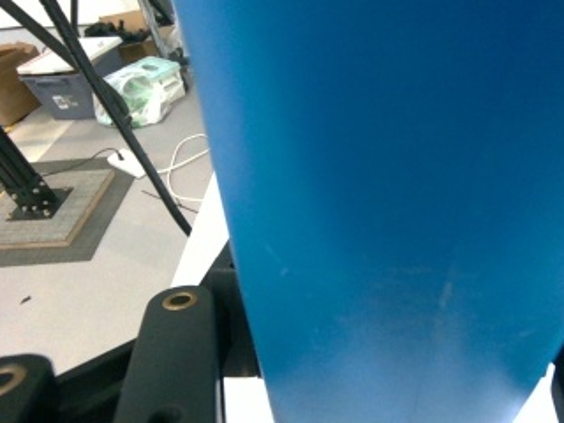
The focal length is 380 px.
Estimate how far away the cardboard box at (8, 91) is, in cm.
220.3
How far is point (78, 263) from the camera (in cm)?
132.8
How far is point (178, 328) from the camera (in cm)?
6.7
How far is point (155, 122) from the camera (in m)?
2.117
